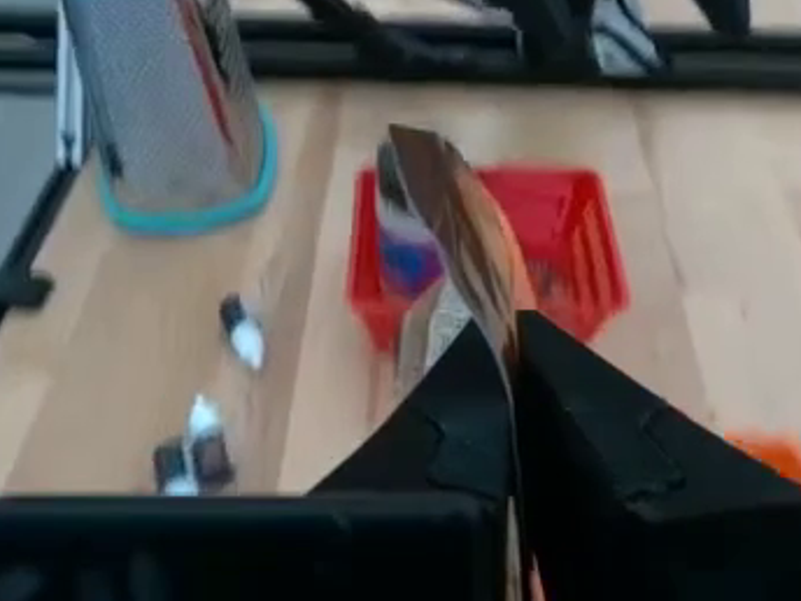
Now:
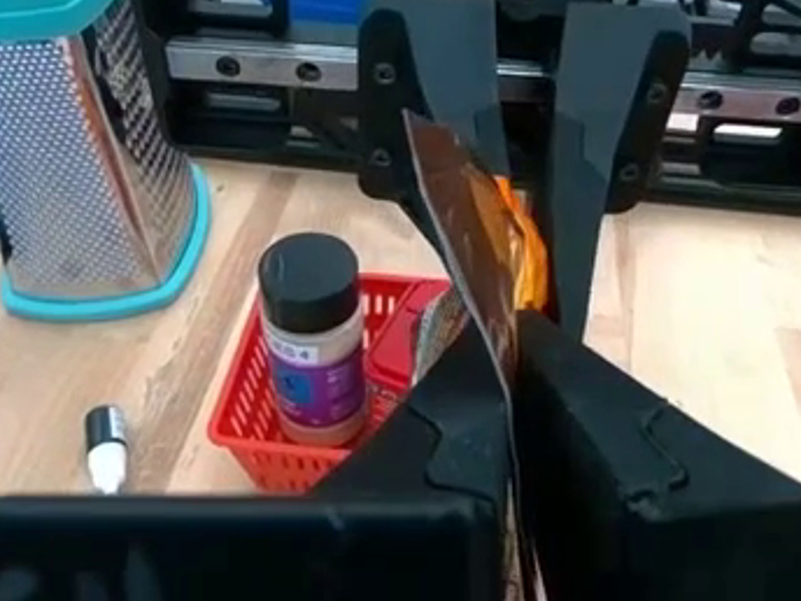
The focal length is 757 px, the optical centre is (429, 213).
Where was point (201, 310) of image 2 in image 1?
[289, 212]
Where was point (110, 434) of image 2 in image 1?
[244, 316]
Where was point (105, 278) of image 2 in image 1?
[205, 189]
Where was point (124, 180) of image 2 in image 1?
[219, 99]
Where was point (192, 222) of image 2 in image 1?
[263, 137]
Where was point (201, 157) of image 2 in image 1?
[251, 79]
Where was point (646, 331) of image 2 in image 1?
[674, 200]
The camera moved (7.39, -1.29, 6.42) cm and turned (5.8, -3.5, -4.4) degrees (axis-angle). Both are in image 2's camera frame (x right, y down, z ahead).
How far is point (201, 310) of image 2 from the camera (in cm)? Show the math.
In image 1: (289, 212)
Lens distortion: small
Without the rotation = (289, 212) rotated by (-5.8, 3.5, 4.4) degrees = (333, 280)
Disparity in x = 333 − 201 = 132 px
Pixels from centre = 333 − 429 = -96 px
Depth = (focal length × move right − pixels from centre × move ahead) ÷ disparity = (757 × 7.39 − (-96) × 6.42) ÷ 132 = (5594.23 − (-616.32)) ÷ 132 = 6210.55 ÷ 132 = 47.0 cm
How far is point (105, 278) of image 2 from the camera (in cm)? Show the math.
In image 1: (205, 189)
Lens distortion: small
Without the rotation = (205, 189) rotated by (-5.8, 3.5, 4.4) degrees = (254, 250)
Disparity in x = 254 − 105 = 149 px
Pixels from centre = 254 − 429 = -175 px
Depth = (focal length × move right − pixels from centre × move ahead) ÷ disparity = (757 × 7.39 − (-175) × 6.42) ÷ 149 = (5594.23 − (-1123.5)) ÷ 149 = 6717.73 ÷ 149 = 45.1 cm
